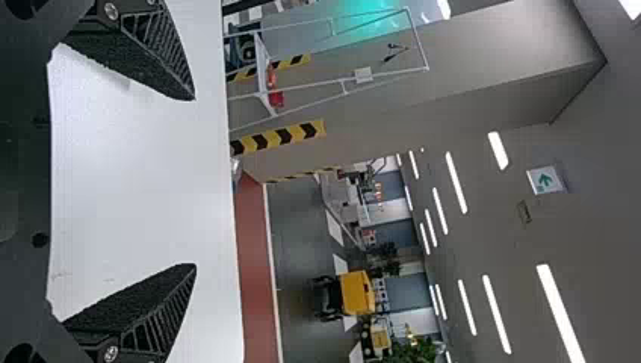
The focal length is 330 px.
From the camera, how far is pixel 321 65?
2577mm

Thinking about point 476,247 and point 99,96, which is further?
point 476,247

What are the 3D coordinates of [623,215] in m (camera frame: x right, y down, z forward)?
(2.058, 0.245, 2.246)

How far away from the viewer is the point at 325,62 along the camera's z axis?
257.5 centimetres

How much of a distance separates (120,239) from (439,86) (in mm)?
2329

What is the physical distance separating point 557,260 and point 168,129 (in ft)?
12.731

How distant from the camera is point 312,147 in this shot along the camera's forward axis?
265.9cm

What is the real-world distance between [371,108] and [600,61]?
1.506 meters

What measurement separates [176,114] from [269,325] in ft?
8.866

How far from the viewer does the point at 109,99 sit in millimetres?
349

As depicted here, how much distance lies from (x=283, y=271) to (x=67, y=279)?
3.296 meters

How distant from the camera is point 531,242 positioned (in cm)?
376.4

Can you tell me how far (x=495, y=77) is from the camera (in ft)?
7.304

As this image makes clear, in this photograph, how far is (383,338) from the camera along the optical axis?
796.1 cm

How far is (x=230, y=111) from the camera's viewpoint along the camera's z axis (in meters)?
2.584

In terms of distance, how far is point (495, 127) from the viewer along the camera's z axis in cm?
279.3

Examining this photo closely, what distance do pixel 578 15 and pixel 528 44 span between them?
1.276ft

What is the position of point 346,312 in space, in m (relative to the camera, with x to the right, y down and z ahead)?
(0.297, 1.827, 4.523)

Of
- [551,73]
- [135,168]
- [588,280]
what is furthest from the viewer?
[588,280]

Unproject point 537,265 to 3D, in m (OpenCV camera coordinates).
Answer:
(2.409, 0.971, 3.699)

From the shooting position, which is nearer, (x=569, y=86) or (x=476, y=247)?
(x=569, y=86)

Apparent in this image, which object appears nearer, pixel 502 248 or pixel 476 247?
pixel 502 248

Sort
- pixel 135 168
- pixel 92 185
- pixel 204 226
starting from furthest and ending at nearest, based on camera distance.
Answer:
pixel 204 226, pixel 135 168, pixel 92 185
